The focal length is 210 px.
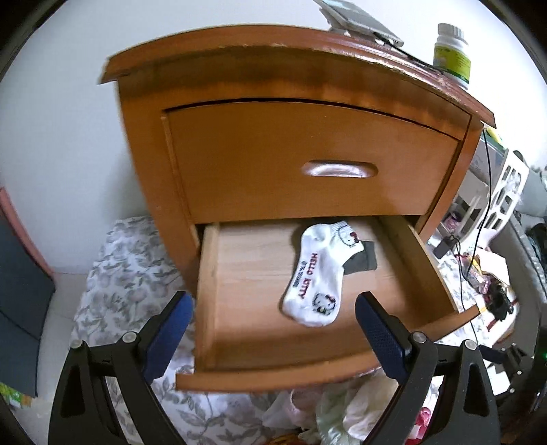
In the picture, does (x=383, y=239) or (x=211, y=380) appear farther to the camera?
(x=383, y=239)

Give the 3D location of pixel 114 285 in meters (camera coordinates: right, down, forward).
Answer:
(-0.456, 0.145, 0.466)

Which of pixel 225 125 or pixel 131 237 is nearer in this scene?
pixel 225 125

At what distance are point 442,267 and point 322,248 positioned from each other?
0.545 meters

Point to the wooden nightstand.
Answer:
(239, 62)

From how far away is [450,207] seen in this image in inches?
31.72

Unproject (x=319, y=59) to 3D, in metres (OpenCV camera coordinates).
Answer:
(0.041, -0.152, 0.132)

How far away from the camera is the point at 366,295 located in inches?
4.05

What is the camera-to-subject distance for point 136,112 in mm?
142

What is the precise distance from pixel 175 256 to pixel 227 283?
0.090 metres

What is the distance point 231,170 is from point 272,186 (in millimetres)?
51

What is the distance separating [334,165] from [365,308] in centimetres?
17.4

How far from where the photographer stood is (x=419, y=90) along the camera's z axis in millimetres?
146

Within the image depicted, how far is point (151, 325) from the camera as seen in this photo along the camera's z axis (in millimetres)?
77

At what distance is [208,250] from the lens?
28.2 cm

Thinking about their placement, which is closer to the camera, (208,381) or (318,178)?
(208,381)

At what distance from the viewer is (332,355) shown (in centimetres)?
24.0

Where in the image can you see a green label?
(451, 55)

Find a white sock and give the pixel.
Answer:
[316, 277]

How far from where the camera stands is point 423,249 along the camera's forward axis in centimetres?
29.1
